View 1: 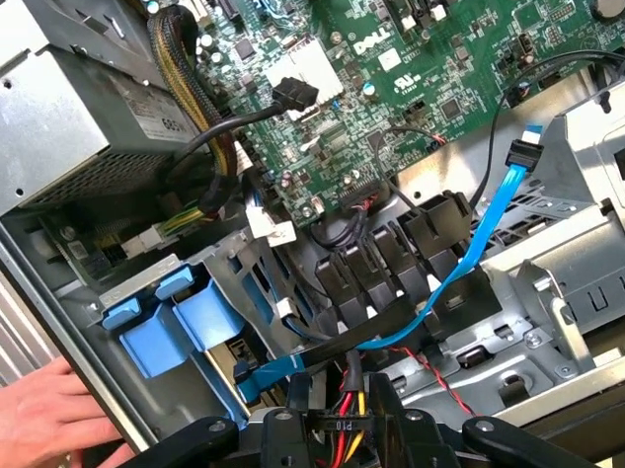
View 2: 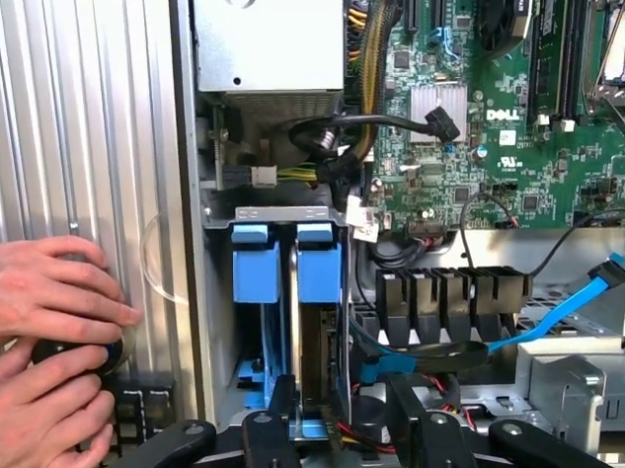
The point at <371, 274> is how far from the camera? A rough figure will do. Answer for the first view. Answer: approximately 24 centimetres
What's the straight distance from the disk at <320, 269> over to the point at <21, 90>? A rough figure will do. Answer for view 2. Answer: approximately 32 centimetres
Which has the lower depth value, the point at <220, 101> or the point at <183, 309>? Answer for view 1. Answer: the point at <183, 309>
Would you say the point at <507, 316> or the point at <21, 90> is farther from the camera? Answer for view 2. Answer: the point at <21, 90>
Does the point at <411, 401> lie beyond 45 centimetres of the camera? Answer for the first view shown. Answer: no
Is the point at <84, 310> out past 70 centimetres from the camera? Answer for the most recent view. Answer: no
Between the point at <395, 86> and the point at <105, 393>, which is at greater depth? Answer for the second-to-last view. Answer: the point at <395, 86>
